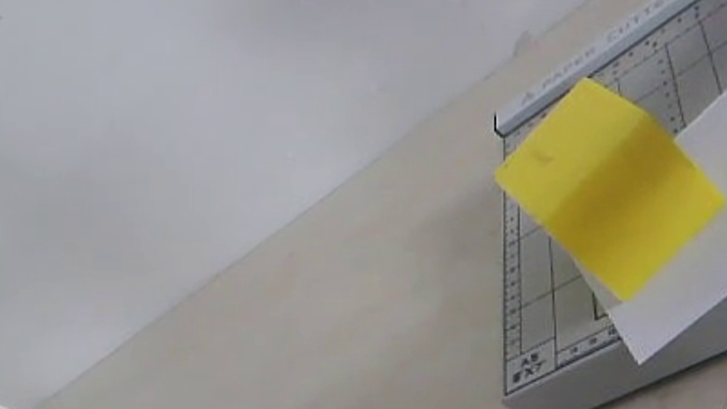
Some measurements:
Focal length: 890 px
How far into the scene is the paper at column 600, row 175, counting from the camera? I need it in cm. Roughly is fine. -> 36
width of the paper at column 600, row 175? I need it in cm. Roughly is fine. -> 8
